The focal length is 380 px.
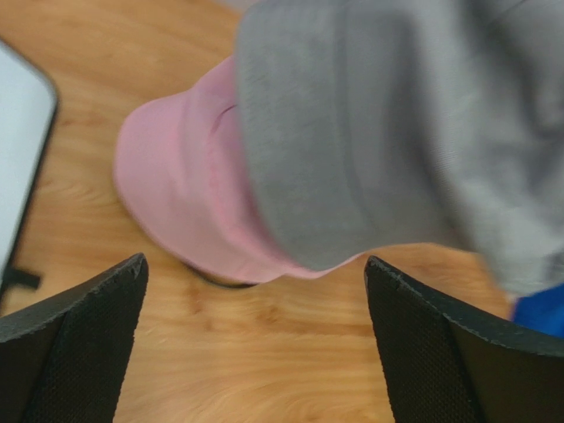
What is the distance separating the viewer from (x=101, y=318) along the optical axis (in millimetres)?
102

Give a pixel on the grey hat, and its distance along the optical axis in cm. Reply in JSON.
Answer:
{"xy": [405, 132], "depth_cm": 16.8}

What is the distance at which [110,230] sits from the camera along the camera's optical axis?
0.346 meters

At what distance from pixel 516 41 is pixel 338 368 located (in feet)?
1.240

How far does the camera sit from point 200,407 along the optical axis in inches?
13.29

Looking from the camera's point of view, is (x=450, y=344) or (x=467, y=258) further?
(x=467, y=258)

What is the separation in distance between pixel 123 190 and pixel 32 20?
22.0 centimetres

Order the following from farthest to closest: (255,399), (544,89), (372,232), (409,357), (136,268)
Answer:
(255,399)
(372,232)
(544,89)
(136,268)
(409,357)

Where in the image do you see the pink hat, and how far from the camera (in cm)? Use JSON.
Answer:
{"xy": [180, 190], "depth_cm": 24.9}

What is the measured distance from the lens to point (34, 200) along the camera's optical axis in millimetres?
317

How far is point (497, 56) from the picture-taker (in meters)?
0.157

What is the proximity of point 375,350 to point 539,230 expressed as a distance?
0.354 m

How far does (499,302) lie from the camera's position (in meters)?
0.679

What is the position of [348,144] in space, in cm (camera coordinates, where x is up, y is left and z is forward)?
(3.2, -3.1, 18.2)

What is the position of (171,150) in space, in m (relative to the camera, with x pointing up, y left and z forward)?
(0.041, 0.074, 0.251)

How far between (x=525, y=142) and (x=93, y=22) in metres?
0.437

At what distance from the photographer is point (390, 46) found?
16.2 centimetres

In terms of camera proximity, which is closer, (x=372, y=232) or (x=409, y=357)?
(x=409, y=357)

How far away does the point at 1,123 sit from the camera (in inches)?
11.43
